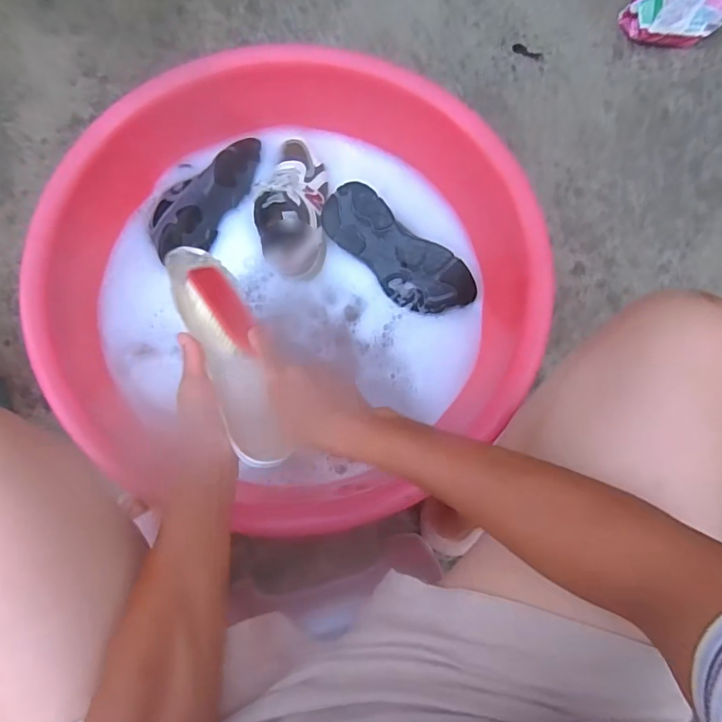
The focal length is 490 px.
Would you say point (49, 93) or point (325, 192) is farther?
point (49, 93)

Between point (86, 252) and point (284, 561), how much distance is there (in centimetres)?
52.9

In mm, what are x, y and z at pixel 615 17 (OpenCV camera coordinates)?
(515, -705, 1054)

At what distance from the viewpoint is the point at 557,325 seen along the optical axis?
35.64 inches

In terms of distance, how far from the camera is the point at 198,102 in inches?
29.28

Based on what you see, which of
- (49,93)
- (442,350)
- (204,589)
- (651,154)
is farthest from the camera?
(651,154)

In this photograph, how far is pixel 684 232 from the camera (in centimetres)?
97.4

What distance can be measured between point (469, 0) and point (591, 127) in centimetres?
37.8

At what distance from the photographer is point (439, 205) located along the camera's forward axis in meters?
0.836

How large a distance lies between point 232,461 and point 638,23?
46.72 inches

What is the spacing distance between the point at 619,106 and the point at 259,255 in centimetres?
79.5

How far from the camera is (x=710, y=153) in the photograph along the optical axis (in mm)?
1003

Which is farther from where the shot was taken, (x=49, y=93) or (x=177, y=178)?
(x=49, y=93)

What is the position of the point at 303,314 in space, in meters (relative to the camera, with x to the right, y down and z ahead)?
(-0.094, -0.072, 0.768)

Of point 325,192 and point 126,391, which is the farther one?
point 325,192

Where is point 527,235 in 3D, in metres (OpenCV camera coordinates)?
(0.224, -0.171, 0.691)

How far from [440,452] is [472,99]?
2.834ft

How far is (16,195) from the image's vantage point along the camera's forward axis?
33.25 inches

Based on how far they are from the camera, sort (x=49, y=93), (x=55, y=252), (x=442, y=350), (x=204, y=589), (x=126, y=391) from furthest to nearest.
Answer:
(x=49, y=93) → (x=442, y=350) → (x=126, y=391) → (x=55, y=252) → (x=204, y=589)

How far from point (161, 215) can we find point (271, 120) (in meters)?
0.249

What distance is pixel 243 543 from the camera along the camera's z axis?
0.709 meters

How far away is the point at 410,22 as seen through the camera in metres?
1.022

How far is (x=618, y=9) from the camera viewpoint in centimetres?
106.1
